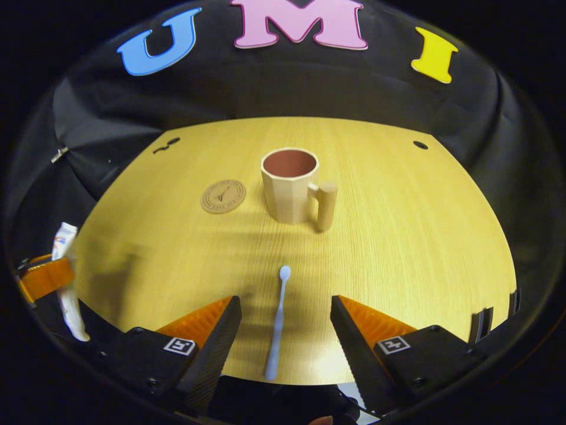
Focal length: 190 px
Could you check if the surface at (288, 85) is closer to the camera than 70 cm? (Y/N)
Y
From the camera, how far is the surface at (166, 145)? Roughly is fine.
50 cm
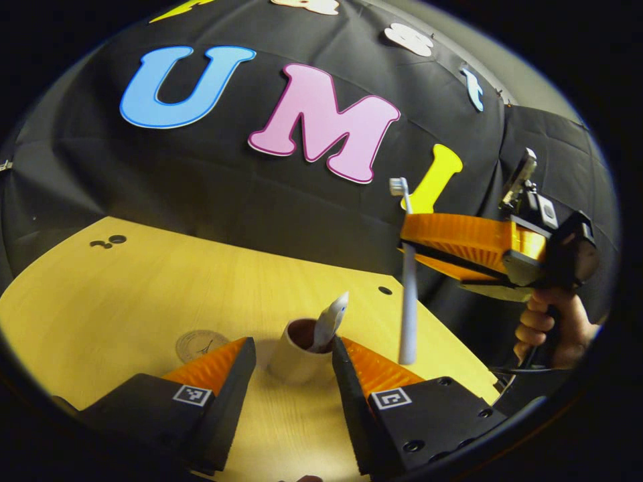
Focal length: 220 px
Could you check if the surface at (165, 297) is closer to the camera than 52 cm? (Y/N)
Y
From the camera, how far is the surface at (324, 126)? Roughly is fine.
48 cm
